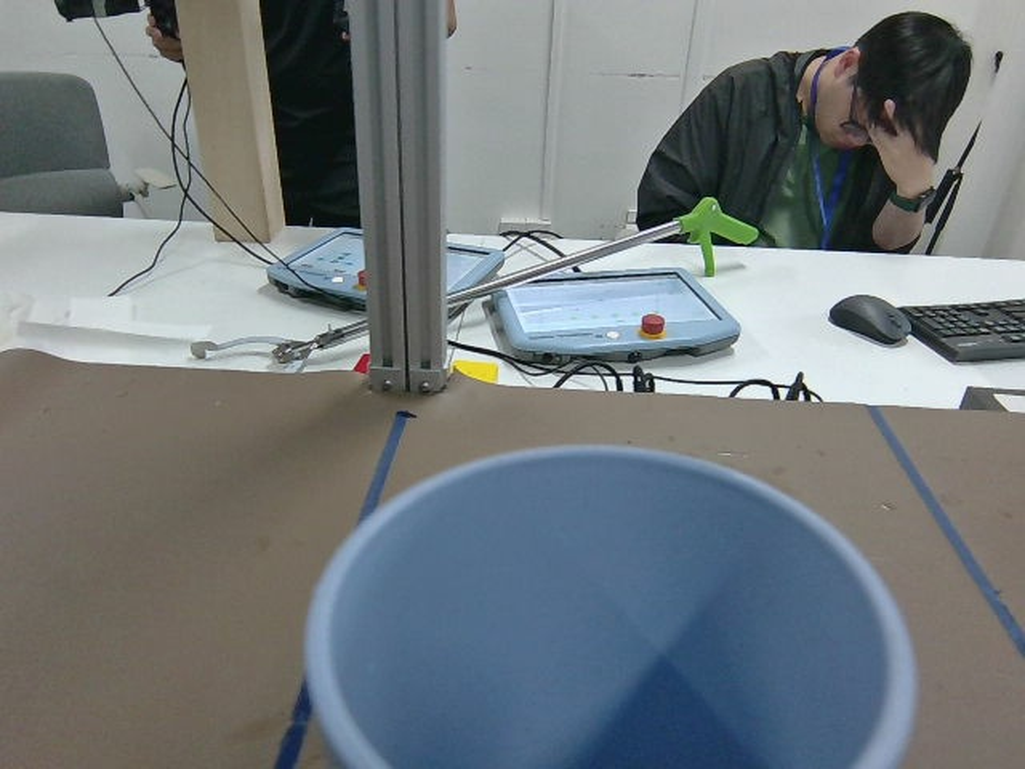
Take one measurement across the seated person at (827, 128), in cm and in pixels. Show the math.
True size ≈ 46.6 cm
Edges: (675, 122), (942, 134)
Size in the image = √((942 - 675)² + (134 - 122)²) = 267 px
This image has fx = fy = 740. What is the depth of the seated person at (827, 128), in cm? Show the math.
Depth = focal length · true size / size in the image = 740 · 46.6 / 267 = 129.2 cm
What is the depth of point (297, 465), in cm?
54.2
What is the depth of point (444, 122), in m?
0.53
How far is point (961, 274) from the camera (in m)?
1.20
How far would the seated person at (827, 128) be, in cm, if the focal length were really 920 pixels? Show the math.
Depth = focal length · true size / size in the image = 920 · 46.6 / 267 = 160.6 cm
